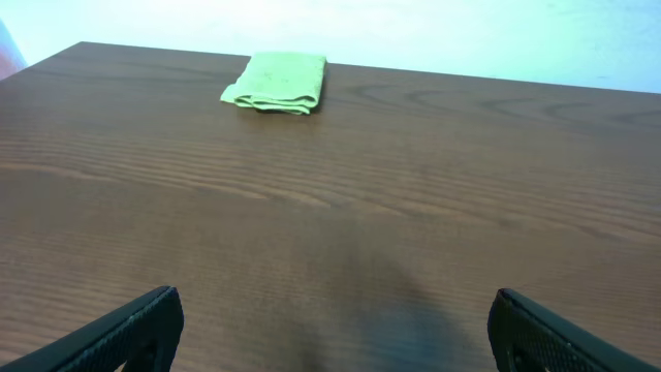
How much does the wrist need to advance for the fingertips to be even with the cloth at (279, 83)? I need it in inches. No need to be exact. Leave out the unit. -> 16
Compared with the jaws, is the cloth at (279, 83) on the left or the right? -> left
